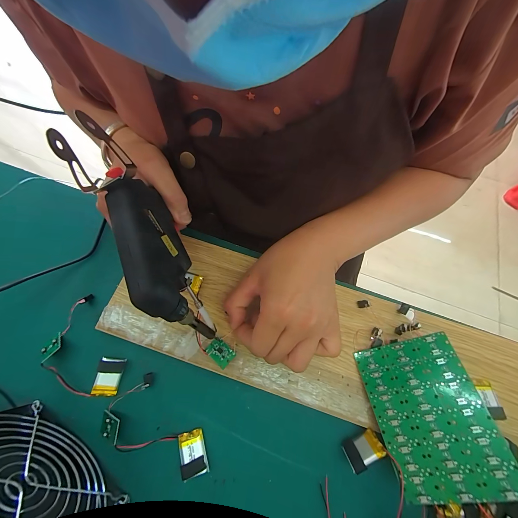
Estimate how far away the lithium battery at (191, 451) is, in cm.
20.6
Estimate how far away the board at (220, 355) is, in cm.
22.8
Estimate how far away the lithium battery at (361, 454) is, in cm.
20.2
